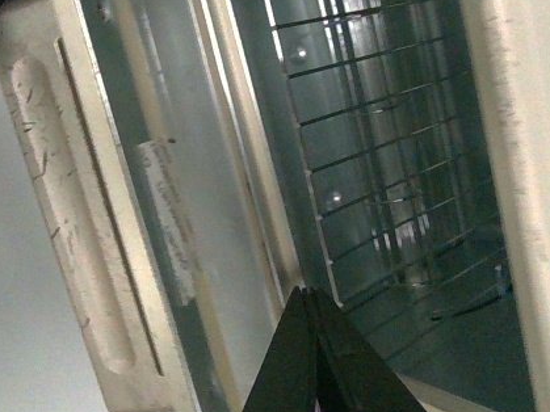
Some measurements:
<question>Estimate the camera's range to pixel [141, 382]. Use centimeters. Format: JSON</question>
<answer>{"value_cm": 16.2}</answer>
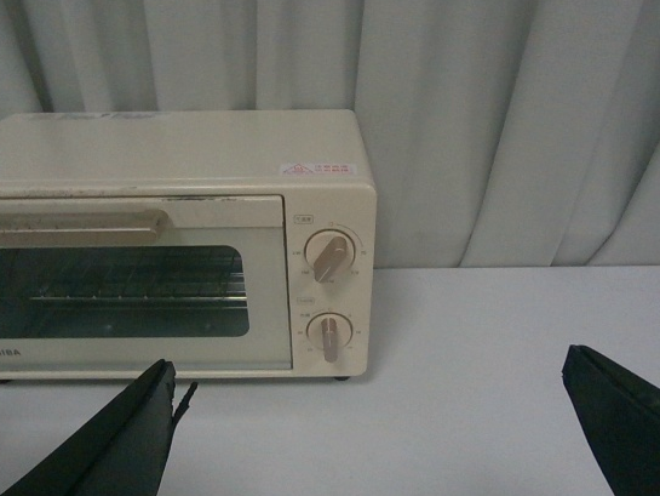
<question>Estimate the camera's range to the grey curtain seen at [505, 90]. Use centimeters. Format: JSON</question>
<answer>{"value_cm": 49.5}</answer>
